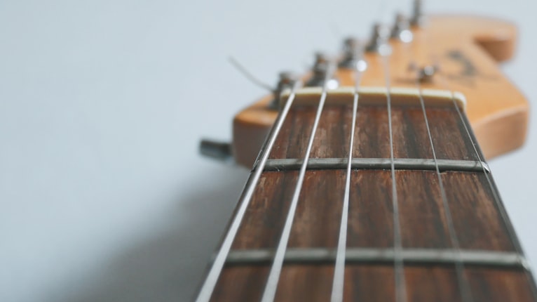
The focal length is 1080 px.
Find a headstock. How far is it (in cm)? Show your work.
Location: (417, 67)
Endpoints: (234, 117), (512, 54)
Apparent size = sqrt((512 - 234)**2 + (117 - 54)**2) = 285 px
True size ~ 7.0 cm
Distance from the camera = focal length * true size / apparent size = 1080 * 7.0 / 285 = 26.5 cm
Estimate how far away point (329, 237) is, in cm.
15.1
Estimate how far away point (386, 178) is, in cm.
17.2
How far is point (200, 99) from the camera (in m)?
0.342
